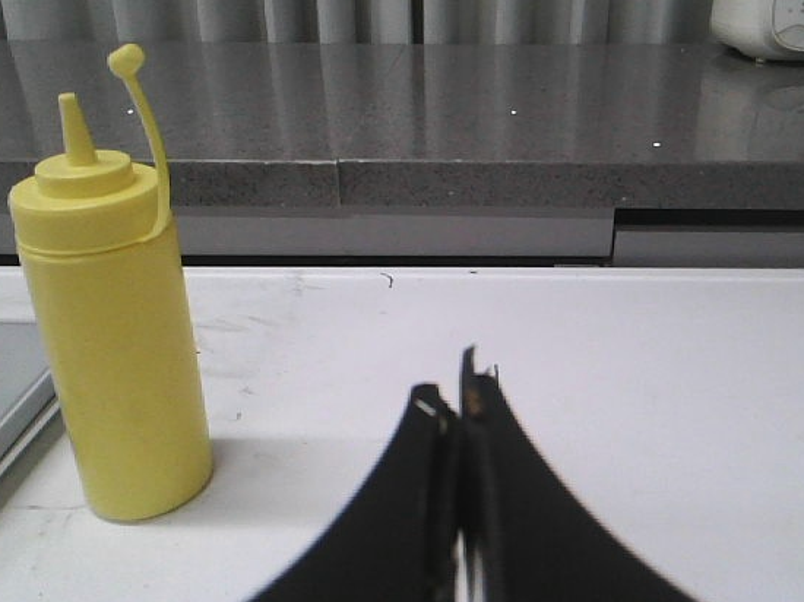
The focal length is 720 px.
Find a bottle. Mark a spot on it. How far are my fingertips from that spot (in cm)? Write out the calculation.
Where the fingertips would meet: pixel (461, 436), depth ≈ 11.7 cm
Bottle: pixel (91, 215), depth ≈ 29.2 cm
Ahead = object depth - fingertip depth = 29.2 - 11.7 = 17.5 cm
Right of the fingertips ≈ -14.4 cm
Down from the fingertips ≈ -4.1 cm
Straight-line distance = √(ahead² + right² + down²) = √(17.5² + (-14.4)² + (-4.1)²) = 23.0 cm
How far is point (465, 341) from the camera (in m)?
0.498
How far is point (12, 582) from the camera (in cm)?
31.9
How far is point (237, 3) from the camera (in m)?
1.141
